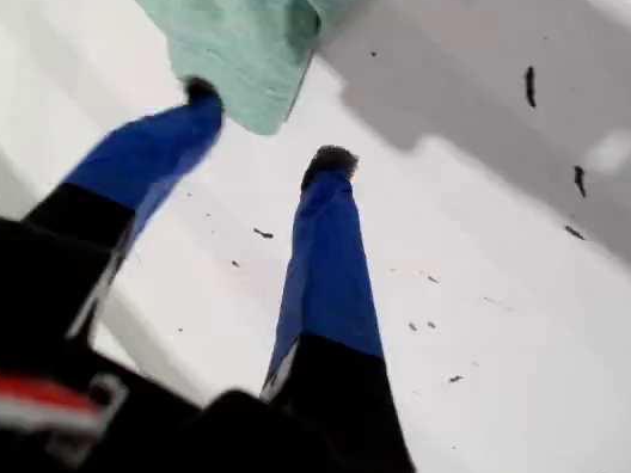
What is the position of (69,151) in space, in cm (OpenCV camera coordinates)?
(-16.1, -5.6, 38.1)

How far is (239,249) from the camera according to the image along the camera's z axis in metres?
0.318

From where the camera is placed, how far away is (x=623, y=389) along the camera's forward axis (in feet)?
0.700

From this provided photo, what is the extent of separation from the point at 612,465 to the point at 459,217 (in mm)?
113

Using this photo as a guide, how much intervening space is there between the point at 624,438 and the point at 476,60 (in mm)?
150

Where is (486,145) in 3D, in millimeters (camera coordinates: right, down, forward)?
(58, -31, 200)

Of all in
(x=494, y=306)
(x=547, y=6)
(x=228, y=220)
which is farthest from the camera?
(x=228, y=220)

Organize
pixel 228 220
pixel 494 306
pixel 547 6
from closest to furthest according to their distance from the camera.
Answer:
pixel 547 6 → pixel 494 306 → pixel 228 220

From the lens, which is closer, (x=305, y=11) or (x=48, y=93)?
(x=305, y=11)

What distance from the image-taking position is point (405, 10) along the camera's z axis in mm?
194

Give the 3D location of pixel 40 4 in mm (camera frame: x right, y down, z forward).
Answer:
(-153, -130, 323)

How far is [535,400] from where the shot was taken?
9.48 inches

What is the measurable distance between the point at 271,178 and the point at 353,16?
0.091 metres

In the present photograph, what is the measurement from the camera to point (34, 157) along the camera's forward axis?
1.370 feet

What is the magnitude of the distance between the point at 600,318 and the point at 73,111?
0.305m

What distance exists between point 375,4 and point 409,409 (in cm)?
19.2

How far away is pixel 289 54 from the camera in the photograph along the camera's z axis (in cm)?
22.3

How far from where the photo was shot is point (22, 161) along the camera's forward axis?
432 millimetres

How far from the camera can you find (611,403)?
21.9 cm

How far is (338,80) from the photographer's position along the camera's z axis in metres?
0.224

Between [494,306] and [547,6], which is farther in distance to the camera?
[494,306]

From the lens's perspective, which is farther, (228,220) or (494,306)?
(228,220)

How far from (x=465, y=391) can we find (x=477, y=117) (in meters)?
0.127
